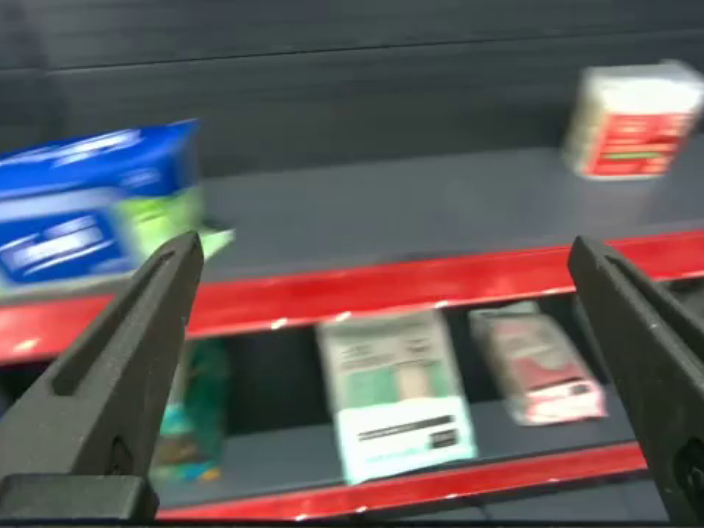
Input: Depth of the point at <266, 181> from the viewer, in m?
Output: 0.475 meters.
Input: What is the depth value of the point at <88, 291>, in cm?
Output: 36.6 centimeters.
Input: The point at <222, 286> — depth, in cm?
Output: 37.3 centimeters.
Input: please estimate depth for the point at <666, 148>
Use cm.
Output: 41.9 centimeters.
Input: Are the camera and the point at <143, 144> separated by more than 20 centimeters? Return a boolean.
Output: True
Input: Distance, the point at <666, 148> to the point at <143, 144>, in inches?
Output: 16.7 inches.
